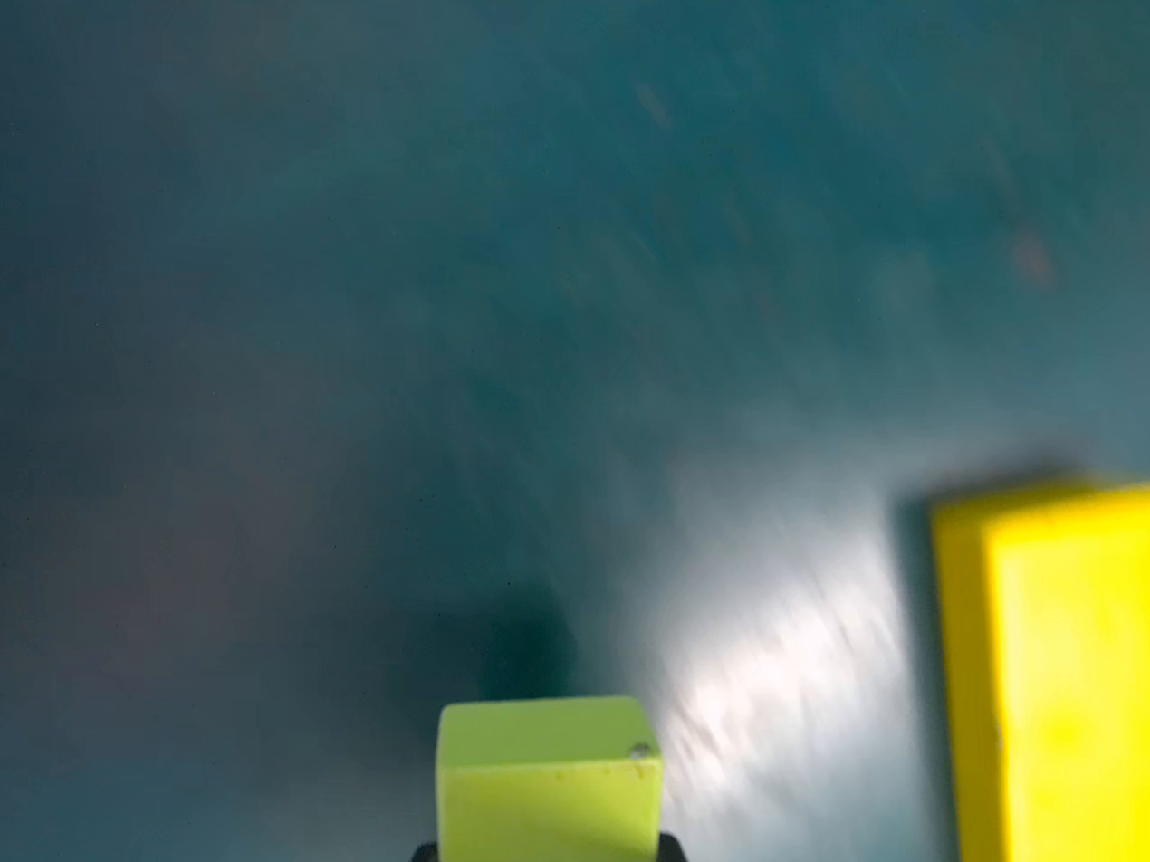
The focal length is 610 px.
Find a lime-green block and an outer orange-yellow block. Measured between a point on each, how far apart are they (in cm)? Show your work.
Lime-green block: pixel (546, 771), depth ≈ 7.8 cm
Outer orange-yellow block: pixel (1066, 560), depth ≈ 9.3 cm
Difference in the image plane ≈ 8.3 cm
Depth difference = 9.3 − 7.8 = 1.5 cm
Straight-line distance = √(difference in the image plane² + depth difference²) = √(8.3² + 1.5²) = 8.4 cm
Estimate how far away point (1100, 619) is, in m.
0.094
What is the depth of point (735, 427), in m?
0.102
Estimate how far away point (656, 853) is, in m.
0.081
